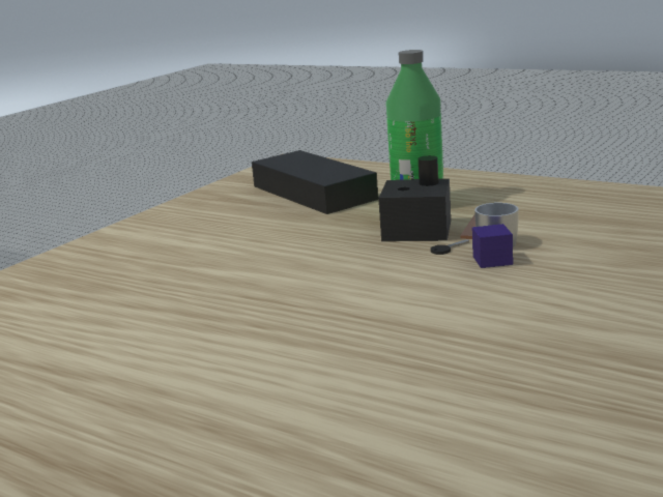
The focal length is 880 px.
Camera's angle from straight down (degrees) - 70 degrees
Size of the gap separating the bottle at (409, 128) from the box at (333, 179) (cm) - 3 cm
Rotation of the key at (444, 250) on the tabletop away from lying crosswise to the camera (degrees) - 31 degrees
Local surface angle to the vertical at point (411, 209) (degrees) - 0 degrees
